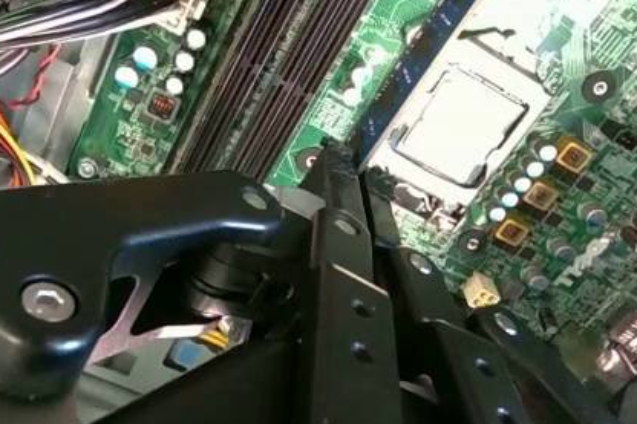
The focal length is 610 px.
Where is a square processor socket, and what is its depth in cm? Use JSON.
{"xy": [476, 103], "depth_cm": 21.1}
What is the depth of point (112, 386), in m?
0.302
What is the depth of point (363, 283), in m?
0.100
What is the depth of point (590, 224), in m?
0.238
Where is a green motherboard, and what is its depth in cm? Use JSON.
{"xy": [599, 230], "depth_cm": 24.3}
